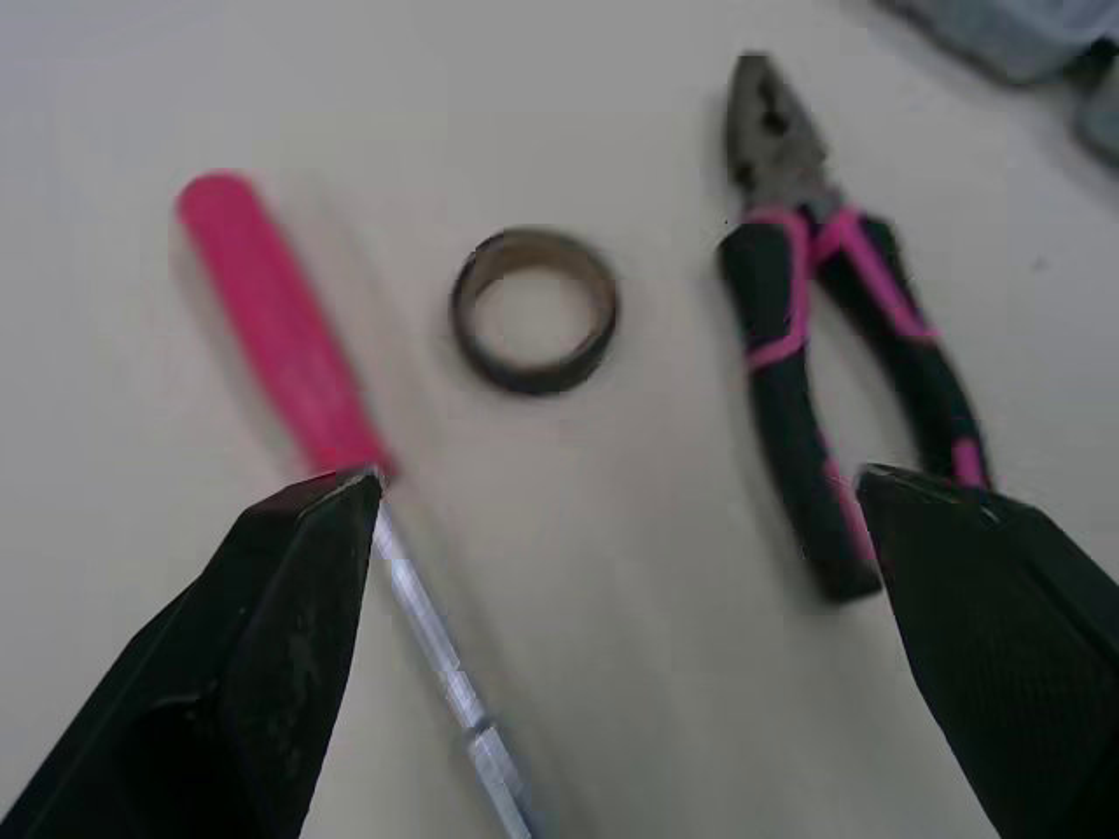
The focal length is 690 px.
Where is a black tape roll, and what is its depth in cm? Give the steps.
Location: (518, 249)
Endpoints: (459, 279), (608, 343)
Size in pixels = √((608 − 459)² + (343 − 279)²) = 162 px
Actual size ≈ 3.9 cm
Depth = focal length × actual size / size in pixels = 690 × 3.9 / 162 = 16.6 cm
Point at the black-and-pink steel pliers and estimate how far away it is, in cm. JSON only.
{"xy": [798, 231], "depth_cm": 17.3}
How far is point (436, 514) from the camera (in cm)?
15.6
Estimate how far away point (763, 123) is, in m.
0.186
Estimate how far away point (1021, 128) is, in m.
0.208
